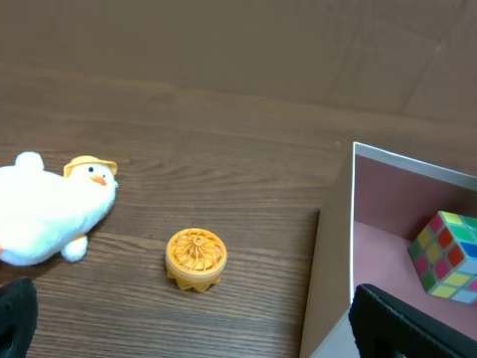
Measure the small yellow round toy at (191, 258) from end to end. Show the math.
True span ≈ 4.9 cm
Edge pixels: (166, 257), (226, 261)
Span in the image = √((226 - 166)² + (261 - 257)²) = 60 px
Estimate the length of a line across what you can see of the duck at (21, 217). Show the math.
True span ≈ 7.9 cm
Edge pixels: (4, 166), (37, 262)
Span in the image = √((37 - 4)² + (262 - 166)²) = 102 px
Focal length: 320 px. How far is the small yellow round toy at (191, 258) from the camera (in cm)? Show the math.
Distance from the camera = focal length × true span / span in the image = 320 × 4.9 / 60 = 26.1 cm
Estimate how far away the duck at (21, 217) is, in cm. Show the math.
Distance from the camera = focal length × true span / span in the image = 320 × 7.9 / 102 = 24.8 cm
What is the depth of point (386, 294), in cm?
8.3
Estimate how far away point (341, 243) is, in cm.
22.7
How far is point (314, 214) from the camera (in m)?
0.363
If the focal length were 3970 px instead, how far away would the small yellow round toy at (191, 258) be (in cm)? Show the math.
Distance from the camera = focal length × true span / span in the image = 3970 × 4.9 / 60 = 324.2 cm
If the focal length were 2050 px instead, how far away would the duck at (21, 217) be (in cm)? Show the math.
Distance from the camera = focal length × true span / span in the image = 2050 × 7.9 / 102 = 158.8 cm
